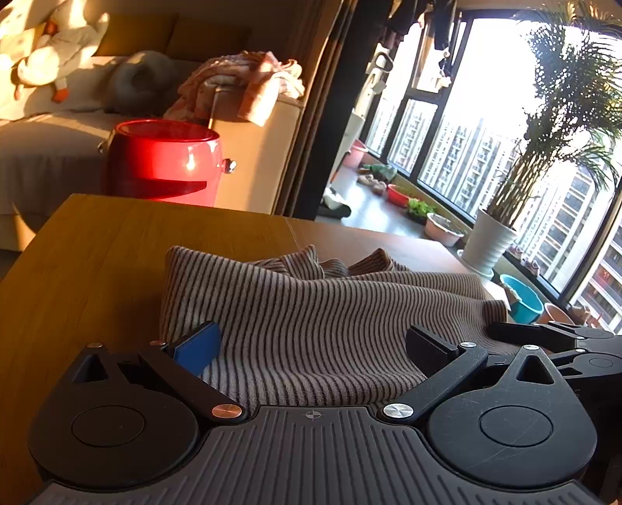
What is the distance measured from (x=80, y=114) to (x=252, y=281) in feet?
4.24

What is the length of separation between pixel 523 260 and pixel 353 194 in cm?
152.9

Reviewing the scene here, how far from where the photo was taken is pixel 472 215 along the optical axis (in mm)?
2267

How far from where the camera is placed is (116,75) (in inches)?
32.87

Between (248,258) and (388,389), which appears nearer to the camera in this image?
(388,389)

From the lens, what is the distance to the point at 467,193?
2.30 metres

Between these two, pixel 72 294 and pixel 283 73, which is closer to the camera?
pixel 72 294

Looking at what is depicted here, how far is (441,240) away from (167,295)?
2175mm

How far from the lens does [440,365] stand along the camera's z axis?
0.333 feet

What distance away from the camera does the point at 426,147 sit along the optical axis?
2723 millimetres

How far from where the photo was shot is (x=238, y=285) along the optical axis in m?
0.15

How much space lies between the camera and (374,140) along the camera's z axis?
3651mm

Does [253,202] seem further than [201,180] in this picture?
Yes

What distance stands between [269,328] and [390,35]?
10.893 ft

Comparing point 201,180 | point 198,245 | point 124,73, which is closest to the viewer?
point 198,245

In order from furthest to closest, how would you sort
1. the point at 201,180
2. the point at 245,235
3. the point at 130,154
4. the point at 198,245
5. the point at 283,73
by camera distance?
the point at 283,73
the point at 201,180
the point at 130,154
the point at 245,235
the point at 198,245

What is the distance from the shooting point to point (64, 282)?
0.503ft

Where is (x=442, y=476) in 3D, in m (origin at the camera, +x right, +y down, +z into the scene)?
(0.025, 0.042, 0.039)

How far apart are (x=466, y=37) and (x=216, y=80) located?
111.93 inches

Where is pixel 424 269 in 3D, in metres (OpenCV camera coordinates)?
(0.144, 0.017, 0.349)

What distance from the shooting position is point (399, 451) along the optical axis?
0.05m

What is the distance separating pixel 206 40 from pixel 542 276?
2.50 metres

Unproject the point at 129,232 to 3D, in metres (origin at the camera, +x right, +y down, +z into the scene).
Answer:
(-0.167, -0.021, 0.228)
